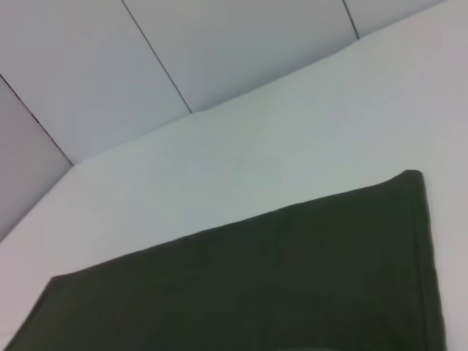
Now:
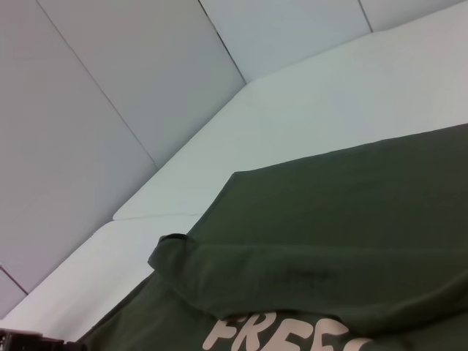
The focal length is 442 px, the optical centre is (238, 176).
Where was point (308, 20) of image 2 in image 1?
[128, 102]
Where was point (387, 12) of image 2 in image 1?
[201, 95]
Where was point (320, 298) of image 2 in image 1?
out of view
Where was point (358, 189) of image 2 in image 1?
[177, 291]
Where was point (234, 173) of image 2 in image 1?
[52, 277]
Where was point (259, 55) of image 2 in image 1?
[82, 136]
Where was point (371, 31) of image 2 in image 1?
[190, 112]
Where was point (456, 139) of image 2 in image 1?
[262, 228]
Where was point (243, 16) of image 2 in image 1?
[60, 98]
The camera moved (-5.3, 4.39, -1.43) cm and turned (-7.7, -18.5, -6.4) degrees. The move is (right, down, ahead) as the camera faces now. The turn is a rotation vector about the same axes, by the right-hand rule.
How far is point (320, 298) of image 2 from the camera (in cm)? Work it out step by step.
Same point in image 1: out of view, so can't triangulate
Depth ~ 38.1 cm
